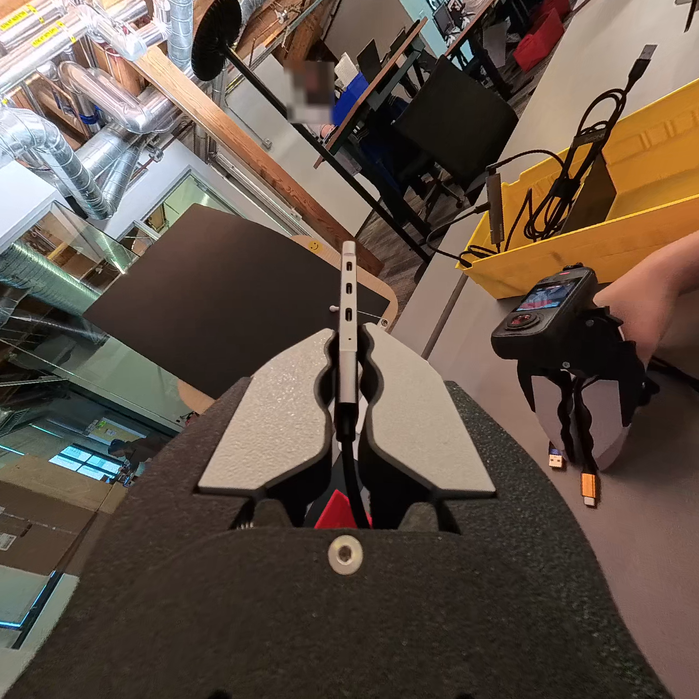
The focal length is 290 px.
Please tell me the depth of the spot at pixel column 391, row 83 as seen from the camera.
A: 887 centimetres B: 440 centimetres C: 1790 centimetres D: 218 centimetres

D

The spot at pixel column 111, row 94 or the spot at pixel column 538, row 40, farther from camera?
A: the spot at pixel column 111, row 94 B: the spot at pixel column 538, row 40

B

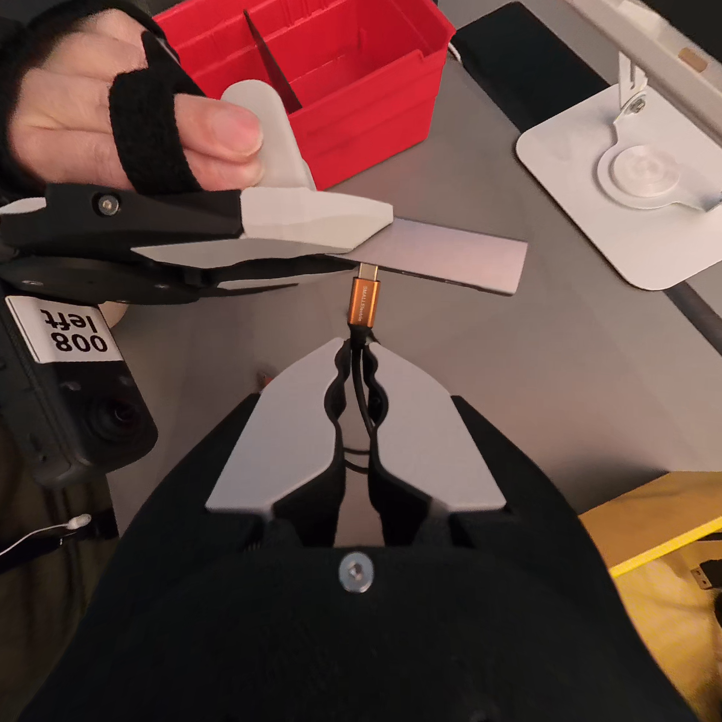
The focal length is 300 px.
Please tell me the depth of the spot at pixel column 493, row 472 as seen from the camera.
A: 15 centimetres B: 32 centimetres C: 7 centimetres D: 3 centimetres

C

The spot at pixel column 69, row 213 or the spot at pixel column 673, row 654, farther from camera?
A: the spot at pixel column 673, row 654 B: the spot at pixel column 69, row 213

A

